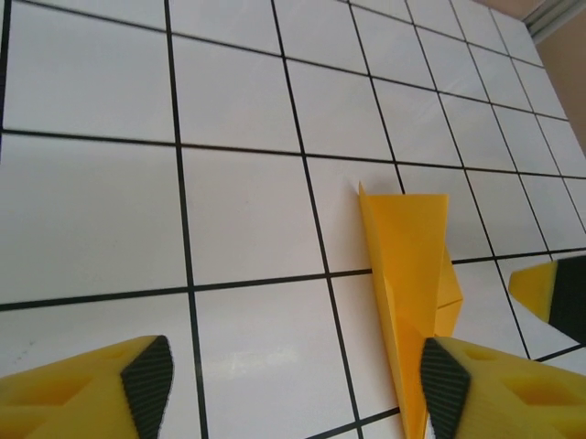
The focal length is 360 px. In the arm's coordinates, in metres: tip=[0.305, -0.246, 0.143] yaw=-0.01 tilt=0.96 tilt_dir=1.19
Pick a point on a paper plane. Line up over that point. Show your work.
Paper plane: pixel (407, 274)
Where the gripper would land: (185, 367)
Offset right in the picture ~ 0.140 m
Offset up in the picture ~ 0.061 m
Picture right, in the arm's axes = (cos(yaw), sin(yaw)) = (cos(-0.01), sin(-0.01)) = (1.000, -0.010)
Picture up, in the arm's axes = (-sin(yaw), cos(yaw)) = (0.010, 1.000)
Move = offset right * picture right + offset up * picture up = 0.140 * (1.000, -0.010) + 0.061 * (0.010, 1.000) = (0.141, 0.060) m
New position = tip + move = (0.305, -0.246) + (0.141, 0.060) = (0.446, -0.186) m
Distance to move = sqrt(0.141**2 + 0.060**2) = 0.153 m
Lined up to begin with (within 0.02 m)? 0.153 >= 0.02, so no
